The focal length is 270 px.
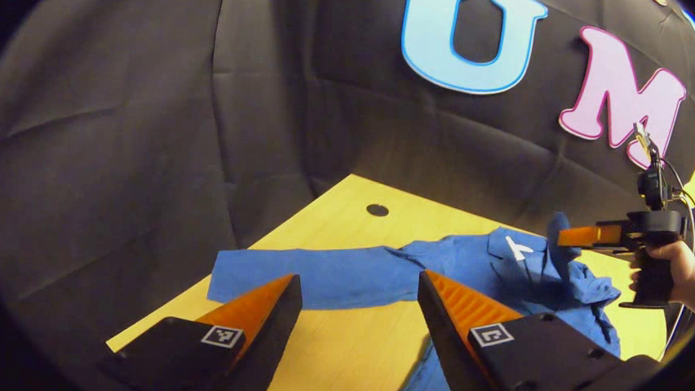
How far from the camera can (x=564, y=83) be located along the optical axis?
341mm

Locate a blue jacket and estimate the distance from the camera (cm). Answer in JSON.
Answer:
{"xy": [472, 268], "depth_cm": 45.6}

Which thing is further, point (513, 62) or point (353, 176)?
point (353, 176)

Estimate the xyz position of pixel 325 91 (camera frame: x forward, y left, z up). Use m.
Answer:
(0.598, 0.058, 0.293)

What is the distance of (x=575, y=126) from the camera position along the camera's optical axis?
1.236 ft

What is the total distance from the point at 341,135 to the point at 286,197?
0.314m

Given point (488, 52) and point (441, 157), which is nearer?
point (488, 52)

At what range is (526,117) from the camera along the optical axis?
16.74 inches

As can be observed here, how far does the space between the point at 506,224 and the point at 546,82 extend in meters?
0.408

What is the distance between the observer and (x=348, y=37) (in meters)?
0.496

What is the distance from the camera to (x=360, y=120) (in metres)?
0.599

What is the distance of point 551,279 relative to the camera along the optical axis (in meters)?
0.404

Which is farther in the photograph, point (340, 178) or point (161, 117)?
point (340, 178)

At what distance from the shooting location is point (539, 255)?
0.478 m

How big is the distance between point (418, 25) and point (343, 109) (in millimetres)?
289

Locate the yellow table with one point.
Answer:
(342,366)

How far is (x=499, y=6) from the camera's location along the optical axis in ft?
1.040

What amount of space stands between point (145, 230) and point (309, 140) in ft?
1.769

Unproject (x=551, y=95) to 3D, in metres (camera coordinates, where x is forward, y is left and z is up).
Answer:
(0.373, -0.413, 0.227)
